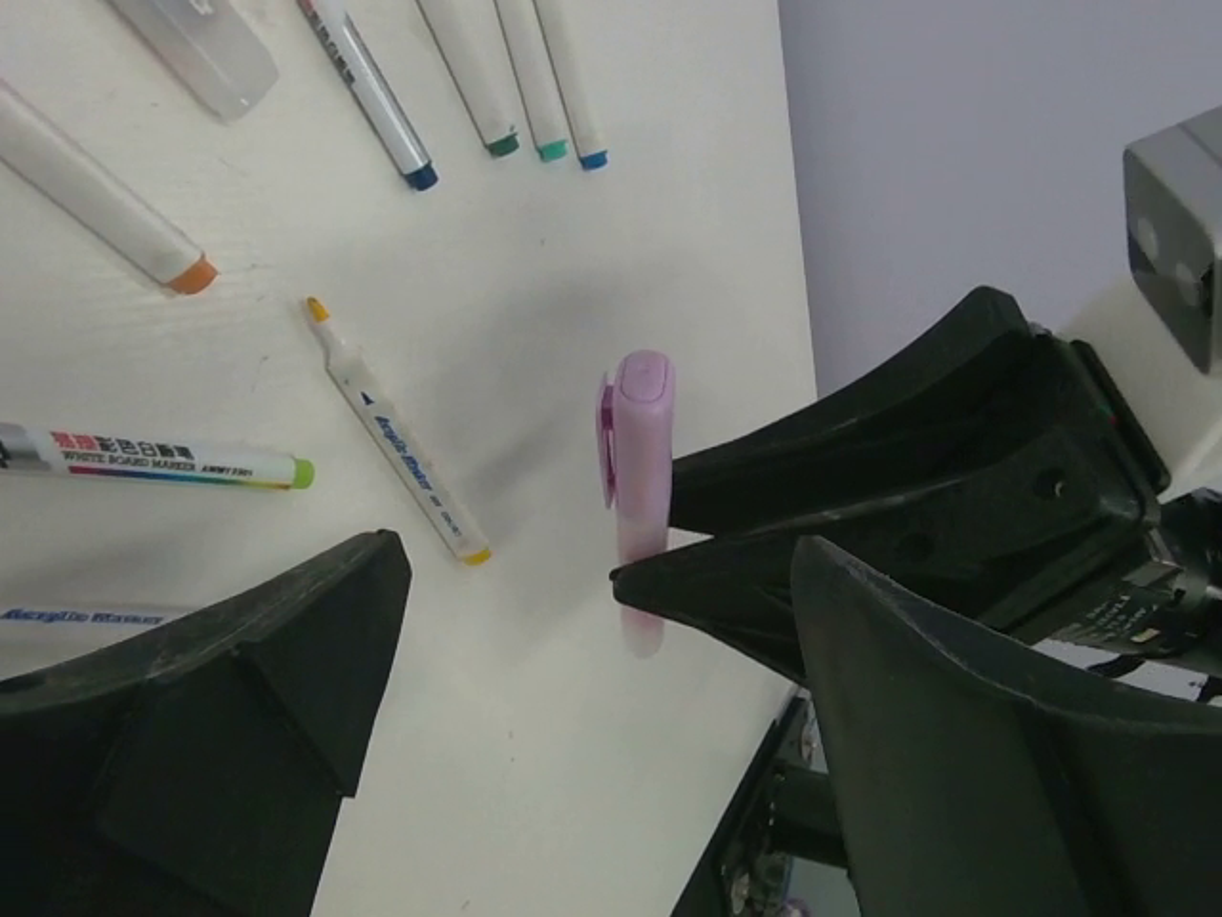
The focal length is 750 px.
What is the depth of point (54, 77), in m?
0.166
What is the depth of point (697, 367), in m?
0.466
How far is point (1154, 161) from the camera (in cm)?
15.5
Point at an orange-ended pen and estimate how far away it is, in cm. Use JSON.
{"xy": [35, 148], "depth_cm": 15.6}
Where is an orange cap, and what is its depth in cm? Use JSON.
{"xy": [201, 272], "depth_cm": 18.5}
